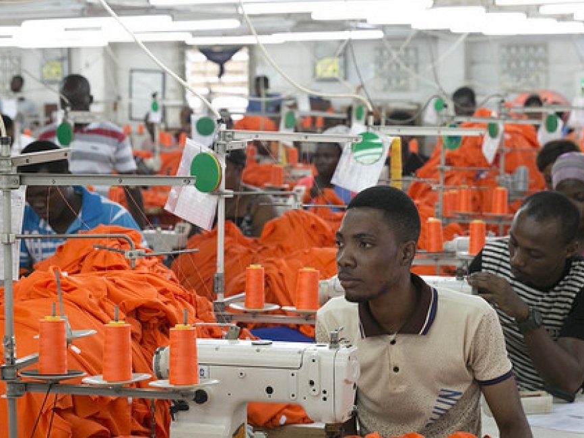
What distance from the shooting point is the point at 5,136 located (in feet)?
8.17

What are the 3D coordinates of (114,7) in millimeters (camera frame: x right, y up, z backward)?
(-1517, 1807, -9261)

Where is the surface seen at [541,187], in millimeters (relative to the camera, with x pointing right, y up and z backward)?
(1855, 232, -8068)

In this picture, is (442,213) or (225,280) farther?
(442,213)

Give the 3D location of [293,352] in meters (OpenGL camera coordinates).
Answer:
(0.00, -0.30, -2.49)

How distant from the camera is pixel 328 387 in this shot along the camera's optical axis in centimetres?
246

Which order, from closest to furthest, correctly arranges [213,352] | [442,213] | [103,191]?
[213,352] < [442,213] < [103,191]

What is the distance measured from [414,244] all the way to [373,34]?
24.4ft

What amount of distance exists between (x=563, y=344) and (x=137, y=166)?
8041mm

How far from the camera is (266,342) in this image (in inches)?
100

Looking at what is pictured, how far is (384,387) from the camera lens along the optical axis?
9.15 ft

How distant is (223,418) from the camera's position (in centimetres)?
248

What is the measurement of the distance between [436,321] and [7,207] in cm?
109

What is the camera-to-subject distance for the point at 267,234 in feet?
18.1

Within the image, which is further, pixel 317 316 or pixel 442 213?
pixel 442 213

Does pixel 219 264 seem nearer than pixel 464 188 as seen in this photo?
Yes

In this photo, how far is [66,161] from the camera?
4720 mm

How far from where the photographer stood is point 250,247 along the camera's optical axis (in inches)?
210

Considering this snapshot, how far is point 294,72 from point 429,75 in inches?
86.2

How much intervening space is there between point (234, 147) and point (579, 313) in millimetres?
1265

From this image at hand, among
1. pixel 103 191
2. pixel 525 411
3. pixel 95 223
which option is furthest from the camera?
pixel 103 191

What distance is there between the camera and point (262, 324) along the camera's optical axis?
440cm

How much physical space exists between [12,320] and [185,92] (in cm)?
1519
